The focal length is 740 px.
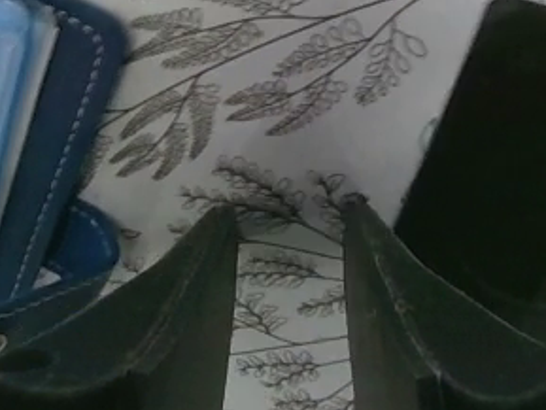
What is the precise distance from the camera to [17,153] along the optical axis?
14.1 cm

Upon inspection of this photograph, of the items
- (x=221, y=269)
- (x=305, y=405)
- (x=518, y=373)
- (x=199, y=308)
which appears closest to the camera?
(x=518, y=373)

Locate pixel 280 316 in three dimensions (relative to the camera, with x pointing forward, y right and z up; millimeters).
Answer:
(170, 2, -25)

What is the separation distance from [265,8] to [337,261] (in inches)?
2.30

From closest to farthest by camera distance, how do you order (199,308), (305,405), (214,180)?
(199,308)
(214,180)
(305,405)

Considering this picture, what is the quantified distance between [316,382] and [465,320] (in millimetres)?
98

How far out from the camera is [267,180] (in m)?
0.15

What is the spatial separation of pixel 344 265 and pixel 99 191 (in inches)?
2.06

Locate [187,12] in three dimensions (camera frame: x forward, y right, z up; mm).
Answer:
(126, -15, 33)

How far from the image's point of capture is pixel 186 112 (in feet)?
0.46

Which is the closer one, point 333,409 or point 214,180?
point 214,180

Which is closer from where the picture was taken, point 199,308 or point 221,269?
point 199,308

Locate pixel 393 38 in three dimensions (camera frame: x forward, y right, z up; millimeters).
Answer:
(126, 21, 29)

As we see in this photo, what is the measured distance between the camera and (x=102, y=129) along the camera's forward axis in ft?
0.47

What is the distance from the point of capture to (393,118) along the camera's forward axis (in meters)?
0.14

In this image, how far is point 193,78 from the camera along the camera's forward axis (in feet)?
0.44

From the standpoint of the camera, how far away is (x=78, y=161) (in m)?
0.14

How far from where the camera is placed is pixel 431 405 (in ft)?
0.20

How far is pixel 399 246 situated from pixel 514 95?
3.6 cm

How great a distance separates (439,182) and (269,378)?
69mm

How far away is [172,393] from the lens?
3.11 inches

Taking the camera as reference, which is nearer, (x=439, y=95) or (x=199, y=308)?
(x=199, y=308)
